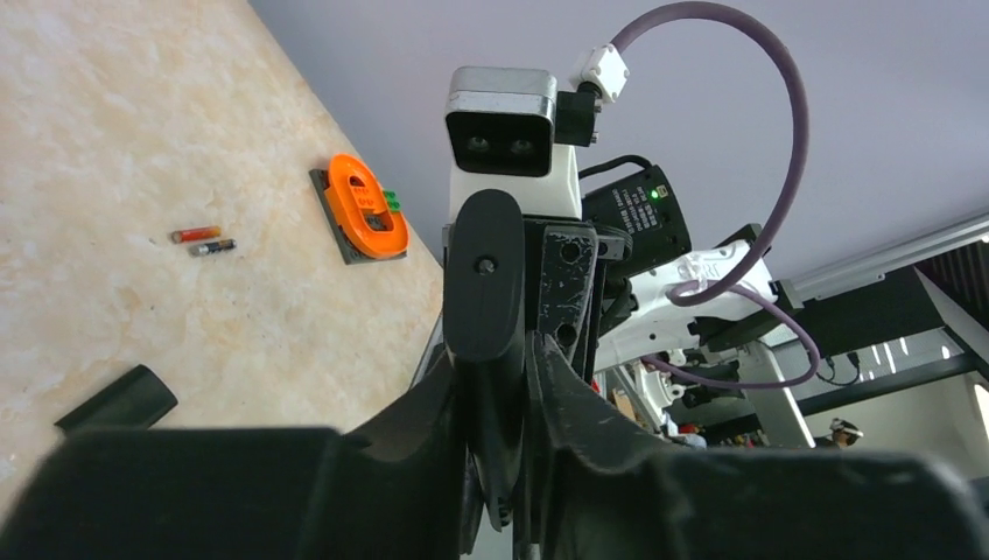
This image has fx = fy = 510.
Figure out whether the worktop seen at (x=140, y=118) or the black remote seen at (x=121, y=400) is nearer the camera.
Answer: Looks like the black remote.
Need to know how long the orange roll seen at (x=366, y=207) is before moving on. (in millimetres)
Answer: That's around 146 mm.
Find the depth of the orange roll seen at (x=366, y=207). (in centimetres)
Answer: That's 66.1 cm.
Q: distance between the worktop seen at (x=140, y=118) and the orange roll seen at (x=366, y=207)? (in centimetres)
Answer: Straight line: 26.3 cm.
